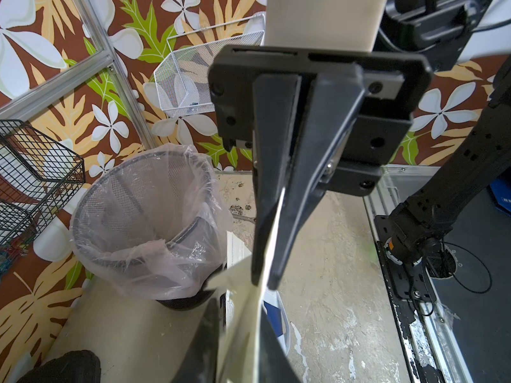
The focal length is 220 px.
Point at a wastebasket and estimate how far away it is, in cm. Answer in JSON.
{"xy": [152, 220], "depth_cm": 51.5}
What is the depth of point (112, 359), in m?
0.451
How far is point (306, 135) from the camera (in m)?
0.082
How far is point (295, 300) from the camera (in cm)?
47.4
